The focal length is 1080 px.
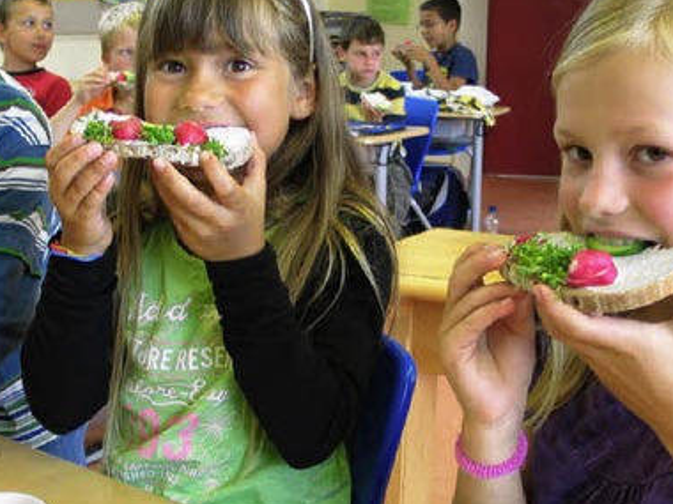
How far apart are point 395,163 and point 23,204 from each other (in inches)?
150

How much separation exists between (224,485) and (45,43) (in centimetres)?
398

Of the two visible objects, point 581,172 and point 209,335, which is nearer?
point 581,172

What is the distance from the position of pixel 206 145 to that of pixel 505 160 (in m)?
8.24

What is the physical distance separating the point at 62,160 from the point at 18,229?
227 millimetres

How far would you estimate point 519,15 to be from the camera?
29.8 feet

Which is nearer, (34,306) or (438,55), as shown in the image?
(34,306)

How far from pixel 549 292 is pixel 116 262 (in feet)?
1.98

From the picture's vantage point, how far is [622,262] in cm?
101

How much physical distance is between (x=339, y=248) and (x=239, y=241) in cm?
18

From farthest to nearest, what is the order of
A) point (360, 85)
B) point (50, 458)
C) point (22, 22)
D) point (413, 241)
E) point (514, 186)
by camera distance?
point (514, 186)
point (360, 85)
point (22, 22)
point (413, 241)
point (50, 458)

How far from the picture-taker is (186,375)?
4.53ft

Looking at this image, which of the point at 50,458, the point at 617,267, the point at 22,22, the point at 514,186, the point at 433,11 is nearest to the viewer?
the point at 617,267

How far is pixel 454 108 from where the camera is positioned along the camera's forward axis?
6.09 meters

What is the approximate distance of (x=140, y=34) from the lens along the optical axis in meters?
1.48

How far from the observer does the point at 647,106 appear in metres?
0.98

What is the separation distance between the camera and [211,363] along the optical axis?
138cm

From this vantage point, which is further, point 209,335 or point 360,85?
point 360,85

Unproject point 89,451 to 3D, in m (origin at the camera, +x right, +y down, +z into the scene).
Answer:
(-0.69, 0.56, 2.99)

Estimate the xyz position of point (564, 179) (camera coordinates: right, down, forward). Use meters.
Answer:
(0.23, -0.07, 1.08)

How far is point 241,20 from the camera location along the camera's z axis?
1.41 meters

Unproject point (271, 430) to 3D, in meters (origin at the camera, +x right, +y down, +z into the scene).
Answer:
(-0.08, 0.21, 1.27)

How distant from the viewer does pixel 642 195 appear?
3.27 ft
